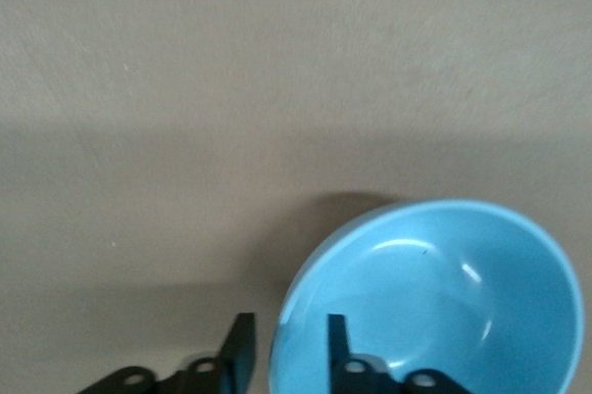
I need to point straight at the blue bowl at pixel column 444, row 301. How much left/right, how much up/down, in centimetres? Round it.
Answer:
right 7, up 1
How much does the wrist need to advance for the fingertips to be even with the blue bowl at pixel column 444, row 301, in centimetres? Round it. Number only.
Answer:
3
